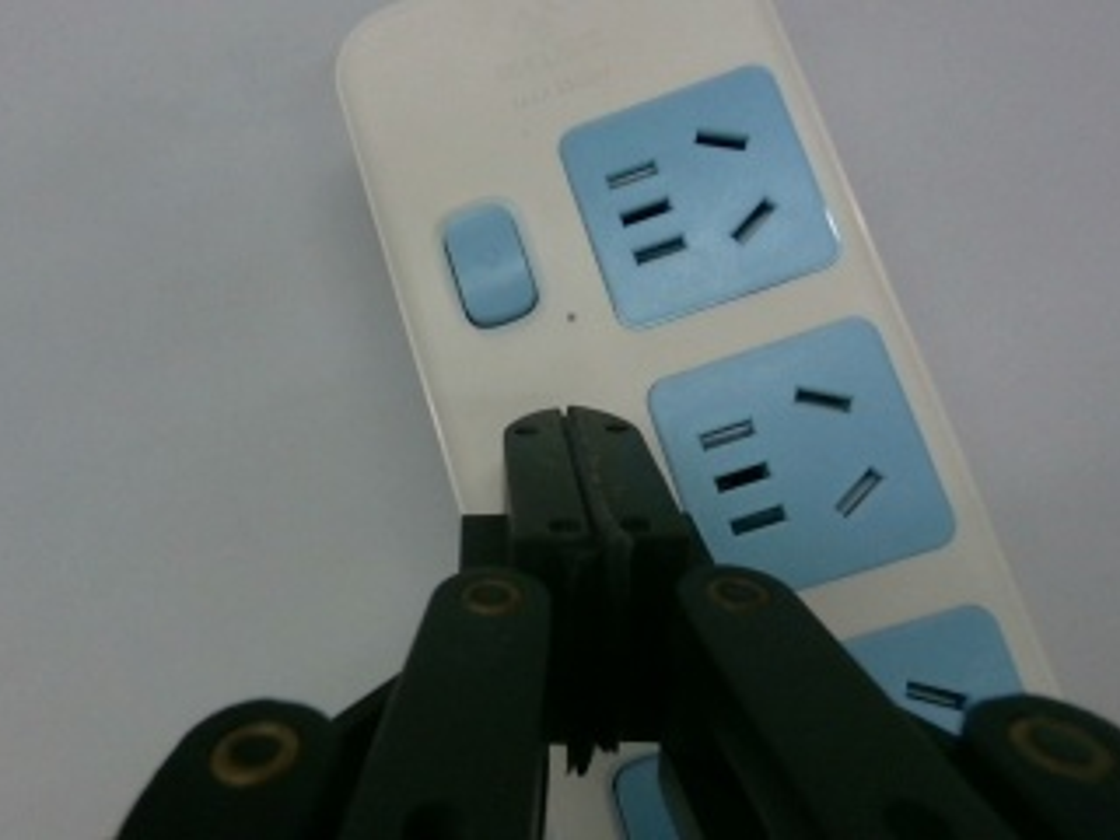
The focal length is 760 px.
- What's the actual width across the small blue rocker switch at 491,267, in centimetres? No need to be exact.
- Just about 1 cm.
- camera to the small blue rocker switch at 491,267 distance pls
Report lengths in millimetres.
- The depth is 116 mm.
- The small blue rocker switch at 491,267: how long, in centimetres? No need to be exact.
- Roughly 2 cm.
